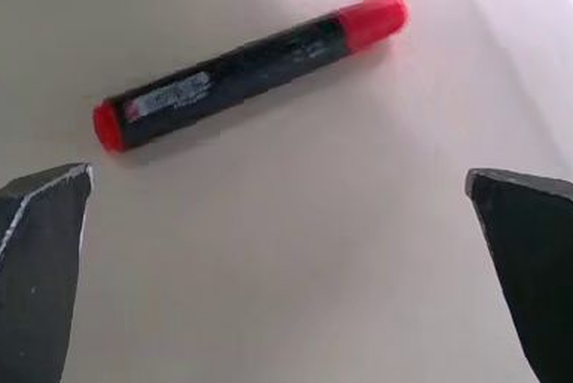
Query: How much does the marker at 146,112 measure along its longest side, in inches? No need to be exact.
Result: 4
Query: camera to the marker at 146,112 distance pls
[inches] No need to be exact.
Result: 7
